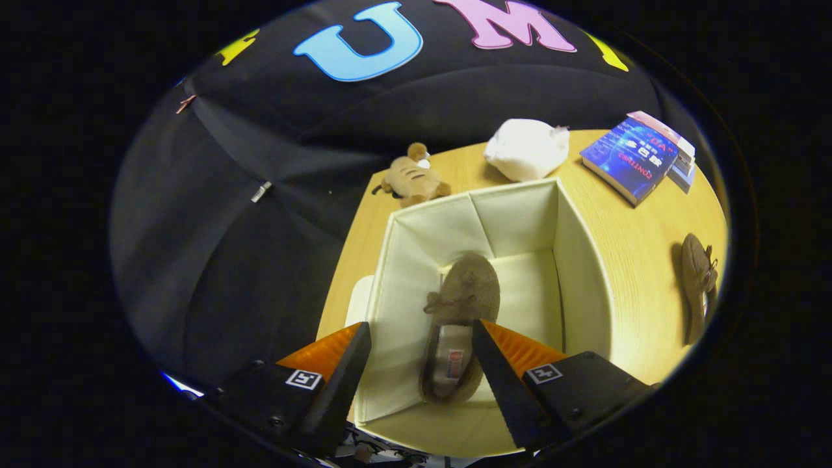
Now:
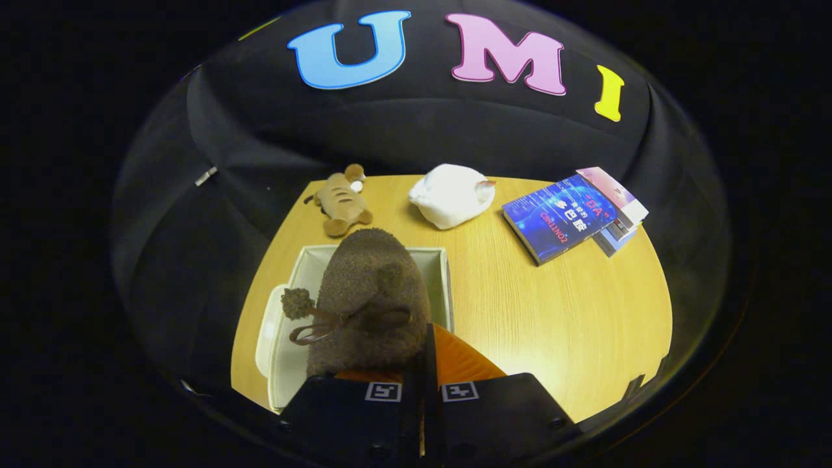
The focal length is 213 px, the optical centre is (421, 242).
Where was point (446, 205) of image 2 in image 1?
[528, 157]
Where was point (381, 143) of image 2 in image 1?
[435, 120]
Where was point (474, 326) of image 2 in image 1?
hidden
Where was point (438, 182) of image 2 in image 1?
[511, 137]
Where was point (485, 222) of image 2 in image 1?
[568, 172]
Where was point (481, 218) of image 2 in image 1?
[563, 168]
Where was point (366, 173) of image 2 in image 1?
[429, 151]
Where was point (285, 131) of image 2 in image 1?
[330, 131]
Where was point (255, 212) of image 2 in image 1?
[322, 218]
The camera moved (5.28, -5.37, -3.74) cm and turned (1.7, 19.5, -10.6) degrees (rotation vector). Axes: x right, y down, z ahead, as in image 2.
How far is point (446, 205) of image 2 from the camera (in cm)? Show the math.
Same point in image 1: (528, 157)
Lens distortion: too large to triangulate
Depth by eye ≈ 40.0 cm
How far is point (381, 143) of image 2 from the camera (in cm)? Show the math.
Same point in image 1: (435, 120)
Lens distortion: too large to triangulate
Depth by eye ≈ 57.2 cm
